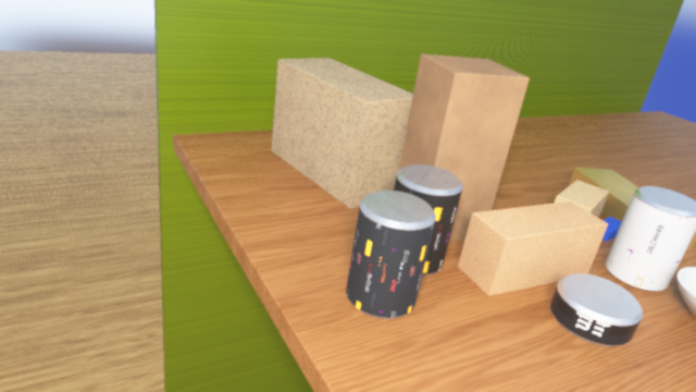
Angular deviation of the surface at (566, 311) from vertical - 0°
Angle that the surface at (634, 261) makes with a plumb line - 0°
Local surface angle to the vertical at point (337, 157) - 0°
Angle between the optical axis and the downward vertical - 64°
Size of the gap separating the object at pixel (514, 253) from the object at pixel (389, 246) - 8.5 cm
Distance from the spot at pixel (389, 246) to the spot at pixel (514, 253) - 16.5 cm
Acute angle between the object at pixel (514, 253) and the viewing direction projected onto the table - 61°
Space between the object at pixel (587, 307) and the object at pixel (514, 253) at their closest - 2.4 cm
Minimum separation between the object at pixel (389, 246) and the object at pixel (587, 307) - 14.8 cm
